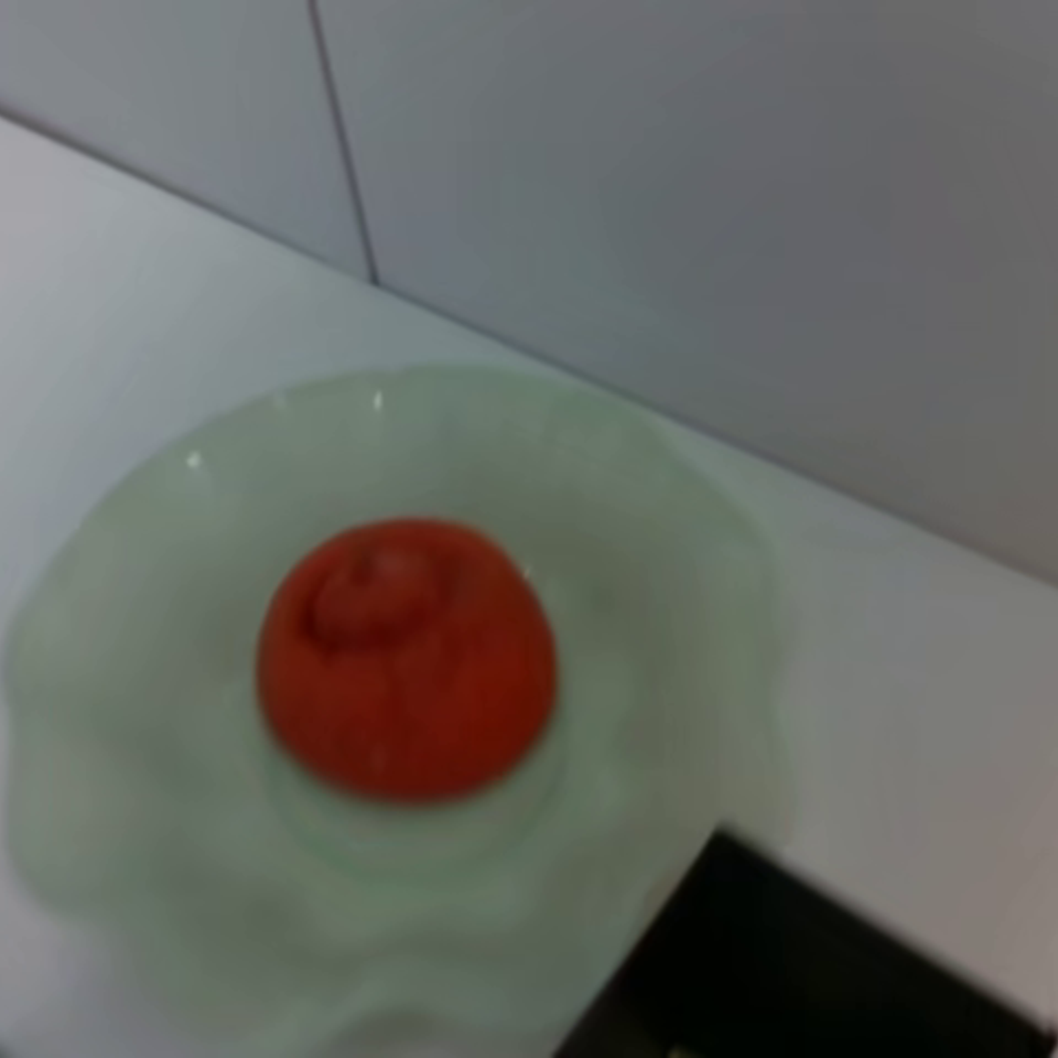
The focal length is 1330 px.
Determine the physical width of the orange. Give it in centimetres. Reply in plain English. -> Looks like 8.5 cm.
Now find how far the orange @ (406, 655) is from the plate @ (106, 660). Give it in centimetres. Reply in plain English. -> I'd say 9.1 cm.
